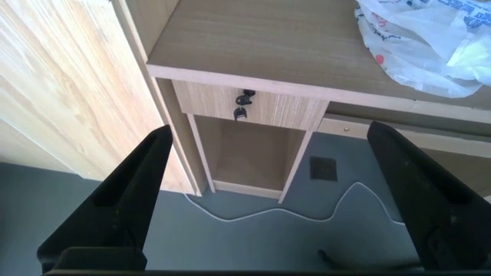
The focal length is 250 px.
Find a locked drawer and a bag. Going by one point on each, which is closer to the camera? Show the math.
Locked drawer: at (275, 110), depth ≈ 48.6 cm
Bag: at (426, 35), depth ≈ 36.7 cm
Compare the depths: 36.7 < 48.6
Closer to the camera: bag
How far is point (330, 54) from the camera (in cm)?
44.0
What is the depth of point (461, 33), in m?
0.349
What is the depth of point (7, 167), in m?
1.047
